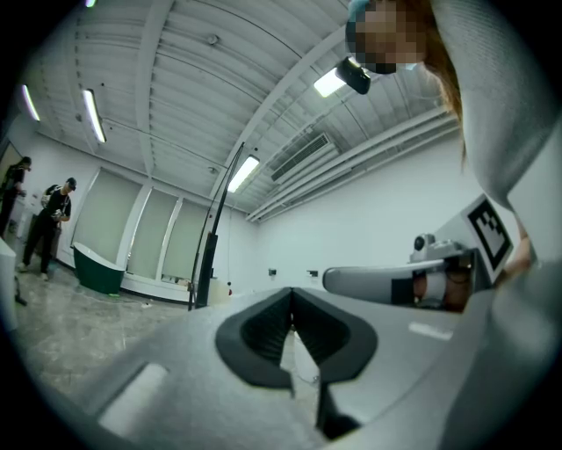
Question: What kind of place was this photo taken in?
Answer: It is a large indoor room with white walls, a beamed ceiling and a grey floor.

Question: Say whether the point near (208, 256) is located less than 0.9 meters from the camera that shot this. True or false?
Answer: True.

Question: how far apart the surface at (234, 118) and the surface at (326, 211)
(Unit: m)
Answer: 1.89 meters.

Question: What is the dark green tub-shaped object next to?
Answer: It is next to the wall with the tall, pale window-like panels.

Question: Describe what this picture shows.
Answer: A wide, fisheye view from a gripper with dark jaws shows a bright white room, with a person in a light top close by on the right and two people in dark clothes standing far off on the left.

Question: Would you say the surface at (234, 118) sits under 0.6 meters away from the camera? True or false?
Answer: False.

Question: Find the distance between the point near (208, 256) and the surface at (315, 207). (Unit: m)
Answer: 2.11 meters.

